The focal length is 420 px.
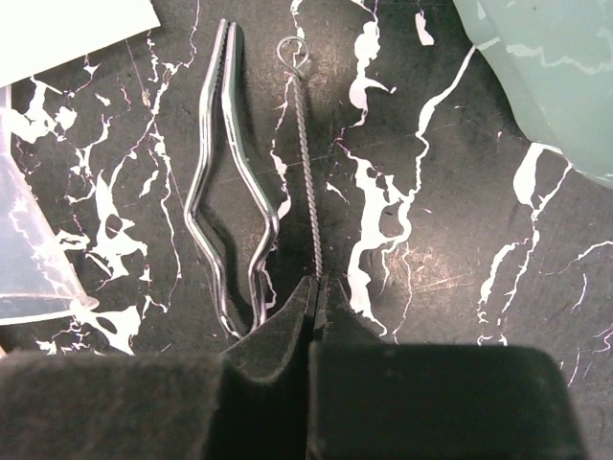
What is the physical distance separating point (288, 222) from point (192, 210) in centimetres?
3.7

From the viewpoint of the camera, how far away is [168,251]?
166 millimetres

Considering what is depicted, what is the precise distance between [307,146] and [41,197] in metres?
0.10

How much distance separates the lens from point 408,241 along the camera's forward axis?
6.24 inches

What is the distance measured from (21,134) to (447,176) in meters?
0.16

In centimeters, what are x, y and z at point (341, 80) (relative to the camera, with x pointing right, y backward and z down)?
(1.2, -14.4, -5.2)

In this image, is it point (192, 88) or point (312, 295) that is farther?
point (192, 88)

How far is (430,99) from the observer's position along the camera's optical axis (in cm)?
14.4

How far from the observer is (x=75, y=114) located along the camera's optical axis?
154 mm

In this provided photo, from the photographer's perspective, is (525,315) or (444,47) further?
(525,315)

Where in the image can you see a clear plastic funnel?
(1,249)

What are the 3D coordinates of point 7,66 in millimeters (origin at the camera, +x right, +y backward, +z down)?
(-93, -138, -51)

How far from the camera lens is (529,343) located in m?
0.17

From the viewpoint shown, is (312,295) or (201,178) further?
(201,178)

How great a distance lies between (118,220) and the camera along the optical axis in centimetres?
16.4

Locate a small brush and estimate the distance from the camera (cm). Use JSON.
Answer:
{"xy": [306, 162], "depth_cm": 15.3}

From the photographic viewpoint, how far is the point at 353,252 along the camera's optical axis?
161 mm

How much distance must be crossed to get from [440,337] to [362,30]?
0.12 m

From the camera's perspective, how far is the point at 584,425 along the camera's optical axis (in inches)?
6.93
